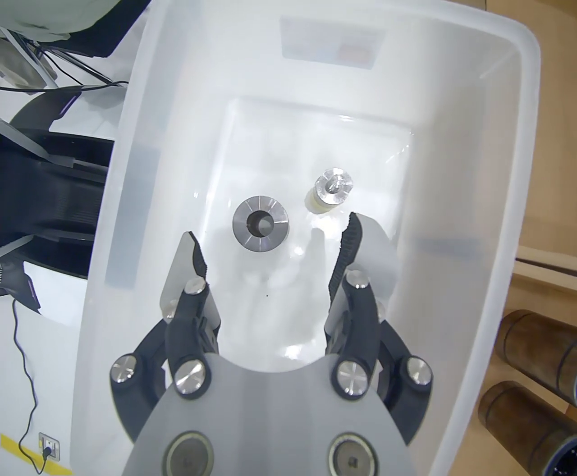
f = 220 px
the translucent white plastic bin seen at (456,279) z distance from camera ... 11 centimetres.
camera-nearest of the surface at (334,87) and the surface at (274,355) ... The surface at (334,87).
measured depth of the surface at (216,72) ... 17 centimetres.
